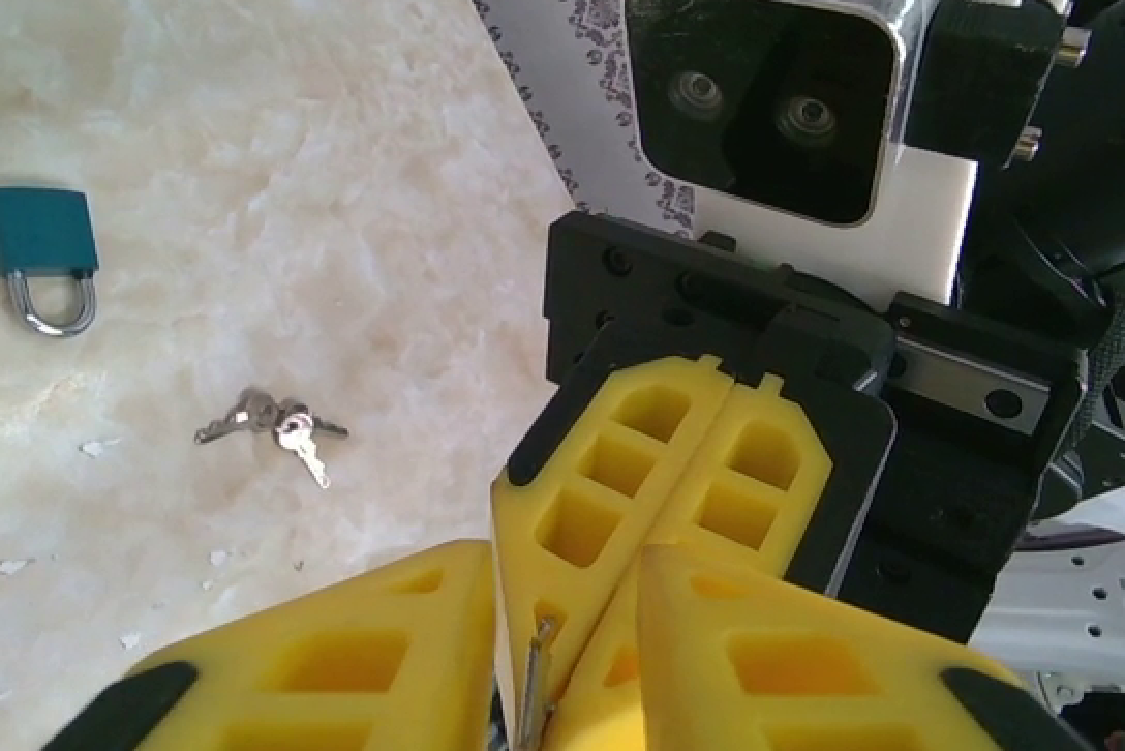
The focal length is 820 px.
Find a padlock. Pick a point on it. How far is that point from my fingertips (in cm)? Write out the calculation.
Where the fingertips would meet: pixel (568, 583), depth ≈ 9.4 cm
Padlock: pixel (40, 228), depth ≈ 32.8 cm
Ahead = object depth - fingertip depth = 32.8 - 9.4 = 23.4 cm
Right of the fingertips ≈ -21.2 cm
Down from the fingertips ≈ -5.8 cm
Straight-line distance = √(ahead² + right² + down²) = √(23.4² + (-21.2)² + (-5.8)²) = 32.1 cm
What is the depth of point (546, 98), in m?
0.744
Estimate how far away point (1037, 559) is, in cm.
40.4
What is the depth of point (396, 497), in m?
0.453
